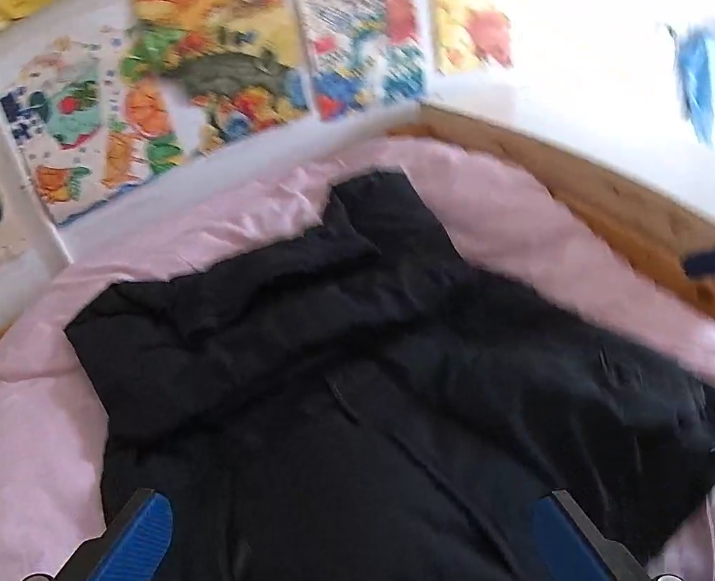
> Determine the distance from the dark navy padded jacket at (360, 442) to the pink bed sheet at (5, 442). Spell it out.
four hundred twelve millimetres
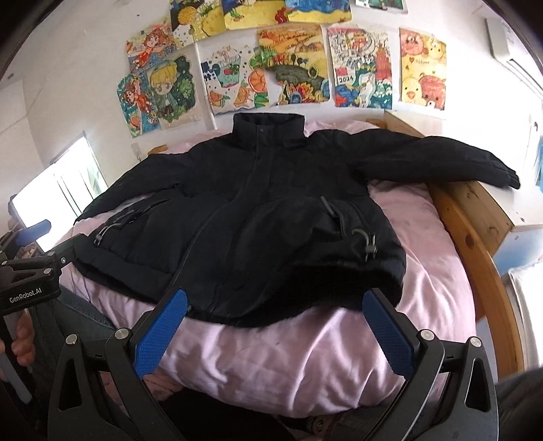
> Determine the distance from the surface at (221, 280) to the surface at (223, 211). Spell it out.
one hundred forty-five millimetres
